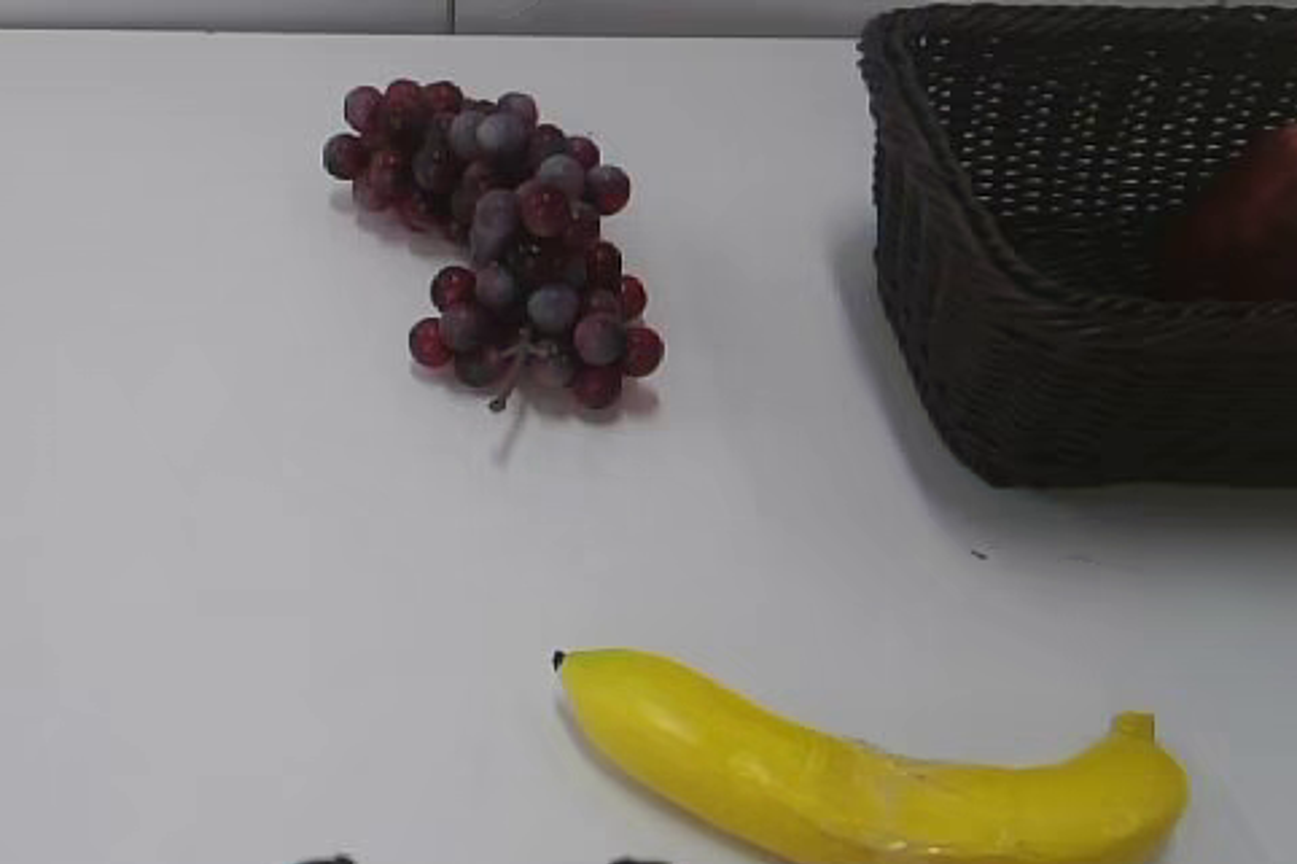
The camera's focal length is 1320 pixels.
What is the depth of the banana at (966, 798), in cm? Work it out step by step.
Real size ≈ 14.7 cm
Endpoints: (593, 753), (1175, 824)
Size in pixels = √((1175 - 593)² + (824 - 753)²) = 586 px
Depth = focal length · real size / size in pixels = 1320 · 14.7 / 586 = 33.1 cm
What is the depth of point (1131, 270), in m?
0.52
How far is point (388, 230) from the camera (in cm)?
51.3
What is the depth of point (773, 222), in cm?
53.8
